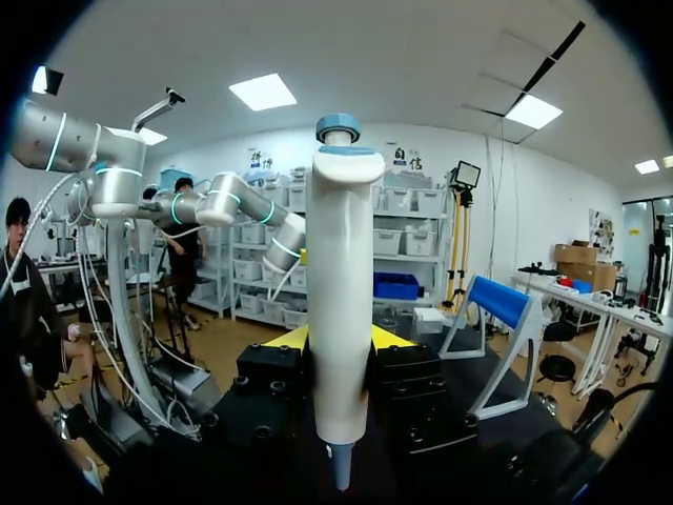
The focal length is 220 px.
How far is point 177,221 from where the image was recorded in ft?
2.200

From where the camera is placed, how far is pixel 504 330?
213.8 centimetres

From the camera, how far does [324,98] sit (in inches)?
82.27

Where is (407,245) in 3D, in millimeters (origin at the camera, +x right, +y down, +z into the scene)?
(621, -6, 2019)

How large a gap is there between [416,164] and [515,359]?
8.266ft

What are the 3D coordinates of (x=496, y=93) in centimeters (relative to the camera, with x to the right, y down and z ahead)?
(156.2, -153.5, 140.0)

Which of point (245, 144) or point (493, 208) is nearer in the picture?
point (493, 208)

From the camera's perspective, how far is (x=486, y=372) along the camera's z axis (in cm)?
45.1

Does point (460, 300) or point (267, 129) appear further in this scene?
point (267, 129)

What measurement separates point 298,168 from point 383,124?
1.315m

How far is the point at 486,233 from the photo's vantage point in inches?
94.21

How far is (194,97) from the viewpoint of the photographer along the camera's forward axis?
1.709m

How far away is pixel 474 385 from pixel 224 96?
9.924 feet

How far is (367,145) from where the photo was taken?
2605 millimetres

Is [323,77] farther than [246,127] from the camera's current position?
No

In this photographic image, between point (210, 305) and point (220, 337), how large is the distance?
0.727 m

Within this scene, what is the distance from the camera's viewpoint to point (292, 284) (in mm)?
2320
